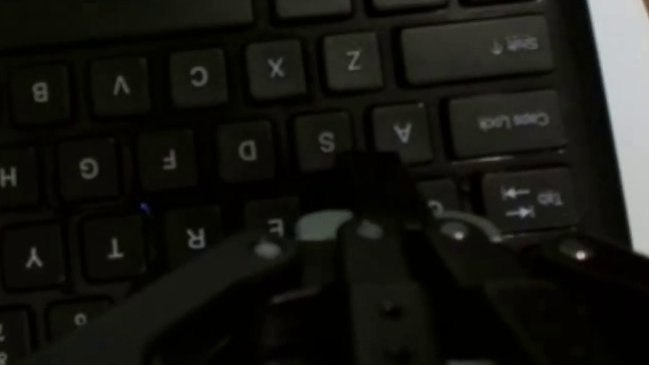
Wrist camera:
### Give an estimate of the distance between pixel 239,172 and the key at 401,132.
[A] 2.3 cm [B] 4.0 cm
[B] 4.0 cm

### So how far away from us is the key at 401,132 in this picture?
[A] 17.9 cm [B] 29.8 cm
[A] 17.9 cm

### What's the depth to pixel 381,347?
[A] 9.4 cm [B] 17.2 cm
[A] 9.4 cm

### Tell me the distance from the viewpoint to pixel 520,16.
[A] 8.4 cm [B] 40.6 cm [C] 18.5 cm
[C] 18.5 cm

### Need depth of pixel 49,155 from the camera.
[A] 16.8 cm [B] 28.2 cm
[A] 16.8 cm

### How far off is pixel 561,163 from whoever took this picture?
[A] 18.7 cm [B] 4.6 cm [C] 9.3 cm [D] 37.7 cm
[A] 18.7 cm

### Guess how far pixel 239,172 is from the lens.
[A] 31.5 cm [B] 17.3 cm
[B] 17.3 cm

